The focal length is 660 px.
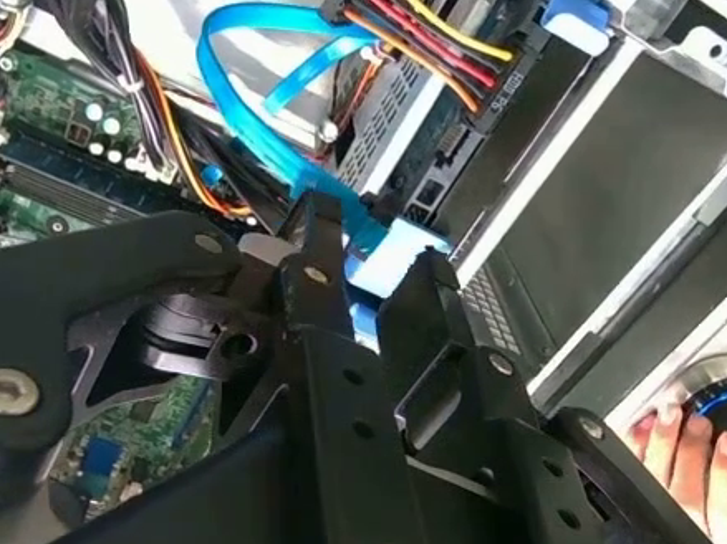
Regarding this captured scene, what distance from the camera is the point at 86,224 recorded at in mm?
338

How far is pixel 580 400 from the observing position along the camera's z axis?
0.214 meters

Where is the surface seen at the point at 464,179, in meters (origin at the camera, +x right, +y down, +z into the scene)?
(0.029, -0.027, 0.194)

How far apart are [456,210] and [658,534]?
0.117 m

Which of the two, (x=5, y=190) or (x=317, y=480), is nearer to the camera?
(x=317, y=480)

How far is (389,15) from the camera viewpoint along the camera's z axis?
16.8 cm

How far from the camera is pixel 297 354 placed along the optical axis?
3.63 inches

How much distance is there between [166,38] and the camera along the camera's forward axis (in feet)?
1.021

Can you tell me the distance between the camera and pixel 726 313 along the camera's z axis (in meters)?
0.426

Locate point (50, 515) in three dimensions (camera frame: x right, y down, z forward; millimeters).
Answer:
(-32, 25, 64)

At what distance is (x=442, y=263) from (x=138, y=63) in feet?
0.528

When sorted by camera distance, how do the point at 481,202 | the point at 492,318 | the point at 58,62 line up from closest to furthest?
1. the point at 481,202
2. the point at 492,318
3. the point at 58,62

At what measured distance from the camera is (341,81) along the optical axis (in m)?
0.279

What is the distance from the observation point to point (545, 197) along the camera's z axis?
0.307 meters

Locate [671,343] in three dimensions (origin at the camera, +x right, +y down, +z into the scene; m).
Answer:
(0.094, 0.022, 0.204)

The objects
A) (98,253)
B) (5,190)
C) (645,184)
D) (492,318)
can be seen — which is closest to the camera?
(98,253)

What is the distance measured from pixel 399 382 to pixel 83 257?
0.067m

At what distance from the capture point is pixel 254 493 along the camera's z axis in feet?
0.237

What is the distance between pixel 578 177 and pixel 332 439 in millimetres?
238

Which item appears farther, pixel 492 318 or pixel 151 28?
pixel 151 28

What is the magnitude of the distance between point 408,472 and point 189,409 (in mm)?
358

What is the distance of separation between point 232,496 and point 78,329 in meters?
0.029

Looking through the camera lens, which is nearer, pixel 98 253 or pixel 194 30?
pixel 98 253
